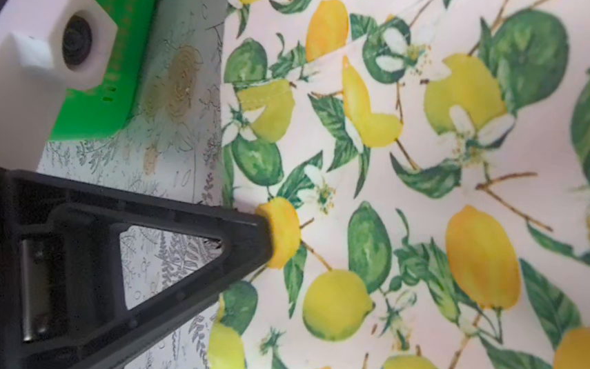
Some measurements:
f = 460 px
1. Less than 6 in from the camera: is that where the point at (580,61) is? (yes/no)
Yes
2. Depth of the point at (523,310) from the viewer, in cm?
Around 11 cm
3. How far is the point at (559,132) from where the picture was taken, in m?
Around 0.11 m
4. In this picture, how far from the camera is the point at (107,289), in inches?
Around 7 in
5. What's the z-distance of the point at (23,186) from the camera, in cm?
Around 15 cm
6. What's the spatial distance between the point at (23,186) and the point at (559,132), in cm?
Around 15 cm
